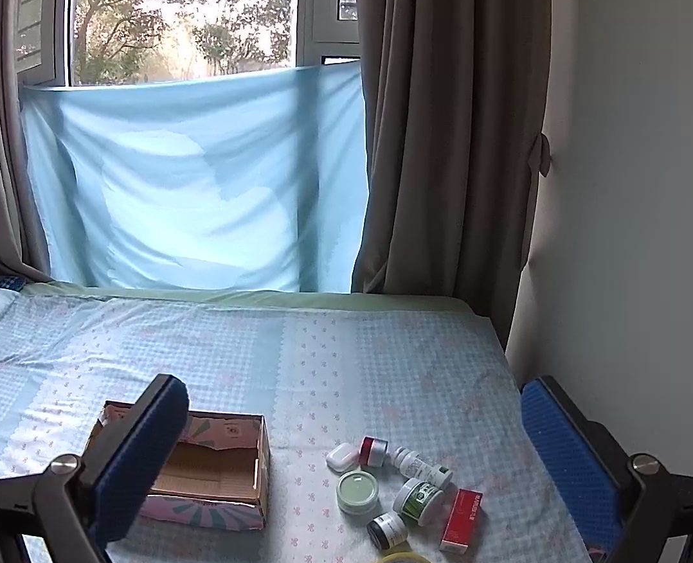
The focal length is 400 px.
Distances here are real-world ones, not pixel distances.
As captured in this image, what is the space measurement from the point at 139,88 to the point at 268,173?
529 mm

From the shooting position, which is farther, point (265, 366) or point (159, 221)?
point (159, 221)

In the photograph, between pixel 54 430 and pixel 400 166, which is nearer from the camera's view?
pixel 54 430

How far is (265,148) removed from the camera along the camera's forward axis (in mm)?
1143

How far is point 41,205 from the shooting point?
1192 mm

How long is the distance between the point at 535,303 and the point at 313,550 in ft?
2.780

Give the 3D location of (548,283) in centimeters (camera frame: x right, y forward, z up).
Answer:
(53.1, 94.4, -0.9)

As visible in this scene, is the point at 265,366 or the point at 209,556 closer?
the point at 209,556

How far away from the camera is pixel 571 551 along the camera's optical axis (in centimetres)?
45.3

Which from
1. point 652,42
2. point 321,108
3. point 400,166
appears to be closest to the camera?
point 652,42

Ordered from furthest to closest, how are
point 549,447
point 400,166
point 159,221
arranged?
point 159,221
point 400,166
point 549,447

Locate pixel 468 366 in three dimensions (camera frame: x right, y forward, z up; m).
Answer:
(0.283, 0.878, -0.199)

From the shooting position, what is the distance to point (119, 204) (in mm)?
1217

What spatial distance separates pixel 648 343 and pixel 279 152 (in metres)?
1.089

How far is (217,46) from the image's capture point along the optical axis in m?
1.022

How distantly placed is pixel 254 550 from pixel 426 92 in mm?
994

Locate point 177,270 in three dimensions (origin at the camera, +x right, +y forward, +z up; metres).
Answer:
(-0.624, 1.367, 0.036)

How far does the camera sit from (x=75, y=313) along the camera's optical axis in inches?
38.58

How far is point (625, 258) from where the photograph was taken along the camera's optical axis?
63.8cm

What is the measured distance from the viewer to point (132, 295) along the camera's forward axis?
3.550 feet

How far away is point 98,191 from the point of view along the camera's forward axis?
1.189 meters

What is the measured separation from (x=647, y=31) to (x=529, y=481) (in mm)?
872

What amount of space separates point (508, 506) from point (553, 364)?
46.3 cm
